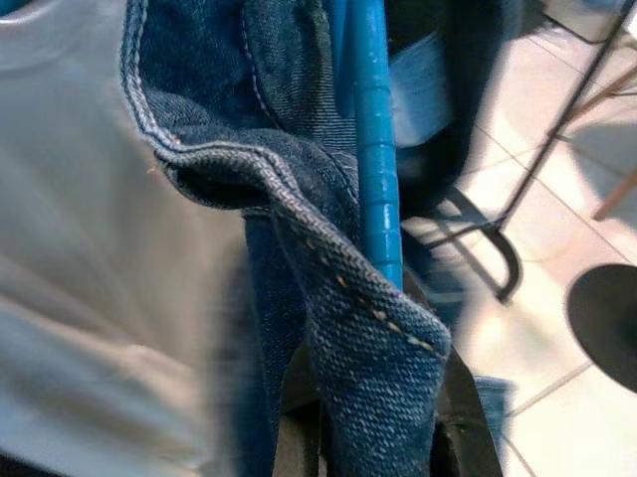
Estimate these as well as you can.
Input: Work out how far the surface at [153, 91] is from the camera's viewpoint. Reply in plain English.
Output: In this image, the depth of the surface at [153, 91] is roughly 0.093 m.
Input: Work out how far the surface at [288, 372] is from the camera's viewpoint. Reply in plain English.
Output: In this image, the depth of the surface at [288, 372] is roughly 0.073 m.
Input: Work out how far the surface at [593, 210] is from the camera's viewpoint. Reply in plain English.
Output: In this image, the depth of the surface at [593, 210] is roughly 1.025 m.
Input: Work out how far the surface at [289, 126] is from the camera's viewpoint. Reply in plain English.
Output: In this image, the depth of the surface at [289, 126] is roughly 0.143 m.
Input: Work out how far the surface at [318, 462] is from the camera's viewpoint. Reply in plain English.
Output: In this image, the depth of the surface at [318, 462] is roughly 0.061 m.
Input: Work out how far the surface at [578, 98] is from the camera's viewpoint. Reply in plain English.
Output: In this image, the depth of the surface at [578, 98] is roughly 0.561 m.
Input: Please verify whether the lens is less than 0.06 m from the surface at [289, 39].
Output: No.
Input: Can you estimate how far the surface at [289, 126] is from the surface at [593, 210]? Reply in plain English.
Output: The surface at [593, 210] and the surface at [289, 126] are 1.134 m apart.
